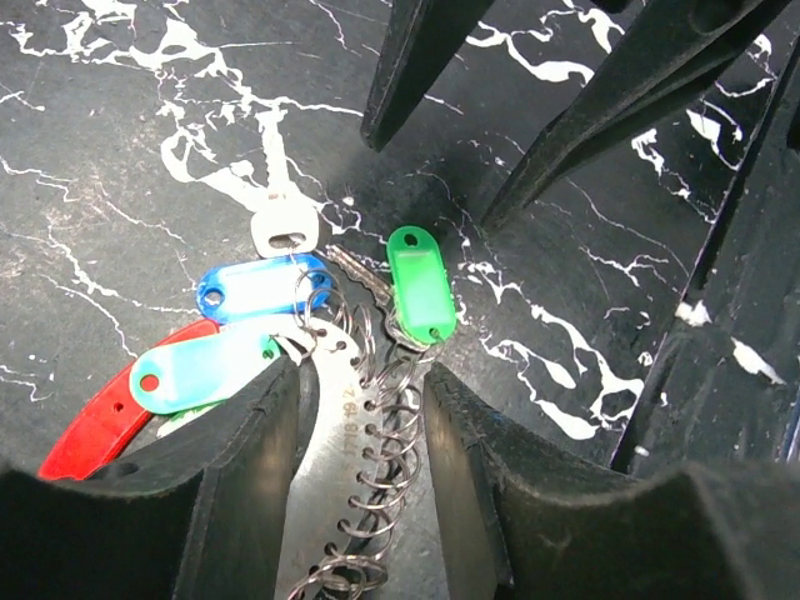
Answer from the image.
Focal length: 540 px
Question: If the image were flipped only top to bottom, which side of the green-tagged key at (426, 318) would the teal tag at (195, 371) be on, right or left?
Answer: left

Question: Relative to the teal tag at (195, 371), is a leftward gripper move in the camera view a move away from or toward it?
Answer: toward

